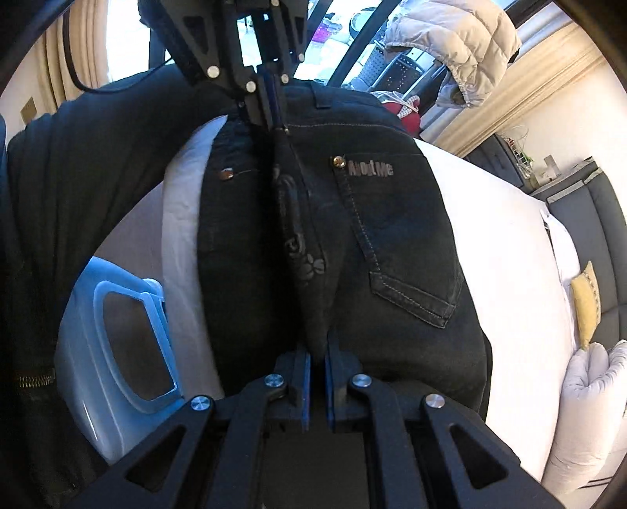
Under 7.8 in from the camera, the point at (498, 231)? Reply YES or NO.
NO
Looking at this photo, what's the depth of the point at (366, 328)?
approximately 139 mm
